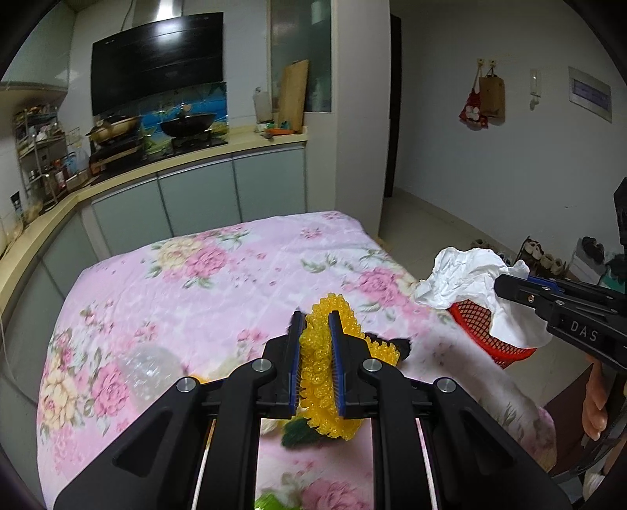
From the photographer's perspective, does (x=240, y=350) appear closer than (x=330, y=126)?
Yes

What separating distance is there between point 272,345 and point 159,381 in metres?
0.217

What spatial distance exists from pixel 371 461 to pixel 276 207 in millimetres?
1230

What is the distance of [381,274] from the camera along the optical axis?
1.229 feet

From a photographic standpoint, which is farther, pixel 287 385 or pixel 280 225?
pixel 280 225

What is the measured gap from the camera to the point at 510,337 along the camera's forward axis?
14.2 cm

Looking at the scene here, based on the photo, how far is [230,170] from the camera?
103.1cm

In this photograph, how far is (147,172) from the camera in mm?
827

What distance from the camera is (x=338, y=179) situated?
3.425ft

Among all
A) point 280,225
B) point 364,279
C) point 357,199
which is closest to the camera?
point 364,279

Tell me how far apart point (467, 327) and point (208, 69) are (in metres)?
1.649

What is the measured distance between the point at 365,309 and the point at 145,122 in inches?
63.75

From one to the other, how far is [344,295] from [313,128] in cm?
98.4

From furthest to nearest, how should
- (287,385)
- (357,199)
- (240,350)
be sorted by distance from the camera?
(357,199) > (240,350) > (287,385)

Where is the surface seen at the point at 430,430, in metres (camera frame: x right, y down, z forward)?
(0.036, 0.052, 0.054)

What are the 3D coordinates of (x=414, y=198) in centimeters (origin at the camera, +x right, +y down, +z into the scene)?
(105.6, -64.2, 229.4)

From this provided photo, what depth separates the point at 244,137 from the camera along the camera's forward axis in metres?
1.151

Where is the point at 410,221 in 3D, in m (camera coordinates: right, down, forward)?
(0.863, -0.347, 1.999)

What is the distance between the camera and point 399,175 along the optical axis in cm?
235.4

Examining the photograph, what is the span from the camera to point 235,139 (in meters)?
1.120

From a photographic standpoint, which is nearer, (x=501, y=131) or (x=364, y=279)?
(x=364, y=279)

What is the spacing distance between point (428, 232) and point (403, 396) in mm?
2054

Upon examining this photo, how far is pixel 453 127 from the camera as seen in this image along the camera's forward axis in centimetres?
158.6
